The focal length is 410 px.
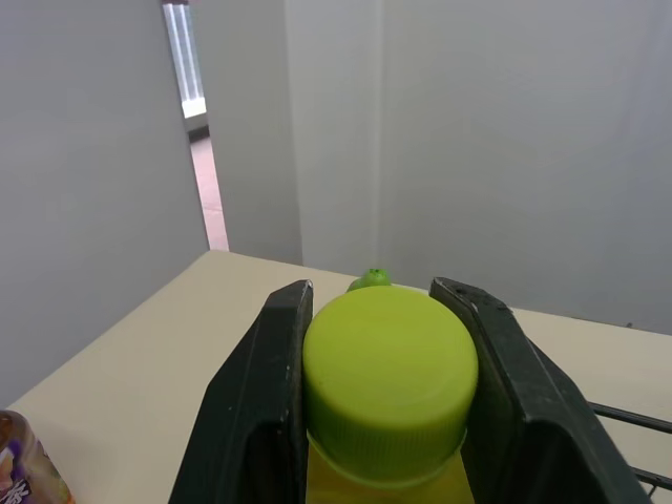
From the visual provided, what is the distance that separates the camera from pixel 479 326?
7.3 cm

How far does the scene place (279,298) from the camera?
0.082m

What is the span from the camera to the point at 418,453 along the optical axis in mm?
65

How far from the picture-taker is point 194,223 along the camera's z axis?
2.494ft

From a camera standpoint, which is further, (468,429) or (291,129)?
(291,129)

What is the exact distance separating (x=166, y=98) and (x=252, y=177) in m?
0.195

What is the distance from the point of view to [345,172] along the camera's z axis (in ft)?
2.949

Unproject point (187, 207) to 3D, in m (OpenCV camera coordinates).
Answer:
(-0.269, -0.085, 0.740)

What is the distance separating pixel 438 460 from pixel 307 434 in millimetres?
22

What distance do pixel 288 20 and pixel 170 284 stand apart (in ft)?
1.496

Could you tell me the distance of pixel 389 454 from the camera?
0.065 metres

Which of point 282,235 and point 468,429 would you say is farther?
point 282,235

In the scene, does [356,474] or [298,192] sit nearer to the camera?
[356,474]

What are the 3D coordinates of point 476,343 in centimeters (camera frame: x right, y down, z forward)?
(2.4, 1.6, 7.2)

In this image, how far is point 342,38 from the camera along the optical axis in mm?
769

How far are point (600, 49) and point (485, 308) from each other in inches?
37.50

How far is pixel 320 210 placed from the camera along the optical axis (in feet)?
2.736

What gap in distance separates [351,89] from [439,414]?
857 millimetres

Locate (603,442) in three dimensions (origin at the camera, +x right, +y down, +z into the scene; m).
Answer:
(0.037, 0.026, 0.056)

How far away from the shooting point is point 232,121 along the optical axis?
2.430ft

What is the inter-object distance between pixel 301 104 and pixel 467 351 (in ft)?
2.293
